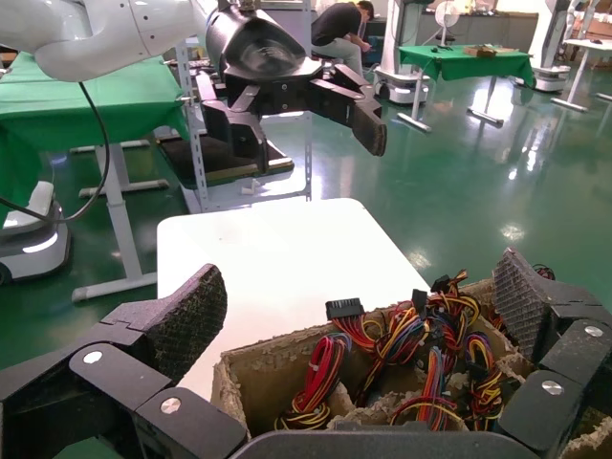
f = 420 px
Compute the depth difference, the point at x=470, y=28 minus the point at x=85, y=170.
(A) 341 centimetres
(B) 1273 centimetres
(C) 659 centimetres
(D) 176 centimetres
(A)
i need the depth for the point at x=175, y=110
(A) 236 centimetres
(B) 380 centimetres
(C) 146 centimetres
(D) 91 centimetres
(C)
Give me the depth of the point at x=476, y=35.
(A) 950 centimetres
(B) 638 centimetres
(B)
How far is the point at x=529, y=216 from where the picture was taken?
(A) 134 centimetres
(B) 461 centimetres
(C) 248 centimetres
(C)
Length of the straight line joining the point at x=85, y=170 and the point at x=529, y=216?
(A) 287 centimetres
(B) 156 centimetres
(A)
